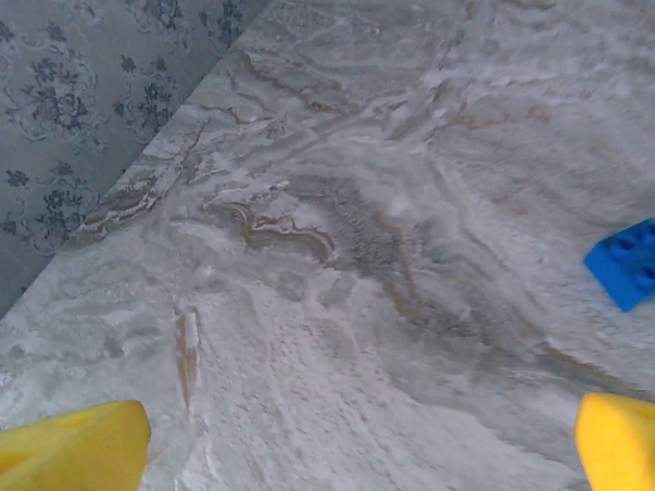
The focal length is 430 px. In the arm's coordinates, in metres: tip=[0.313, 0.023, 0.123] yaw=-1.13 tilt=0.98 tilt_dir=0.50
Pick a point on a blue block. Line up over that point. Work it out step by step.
Blue block: at (641, 263)
Spot straight below the gripper: (378, 465)
Gap right in the picture ≈ 0.122 m
Gap up in the picture ≈ 0.080 m
Picture right, in the arm's axes = (cos(yaw), sin(yaw)) = (cos(-1.13), sin(-1.13)) = (0.427, -0.904)
Picture up, in the arm's axes = (-sin(yaw), cos(yaw)) = (0.904, 0.427)
Move = gap right · picture right + gap up · picture up = 0.122 · (0.427, -0.904) + 0.080 · (0.904, 0.427) = (0.124, -0.076) m
New position = tip + move = (0.313, 0.023) + (0.124, -0.076) = (0.437, -0.053) m
Distance to move = √(0.124² + (-0.076)²) = 0.145 m
Already lined up (within 0.02 m)? 0.145 ≥ 0.02, so no
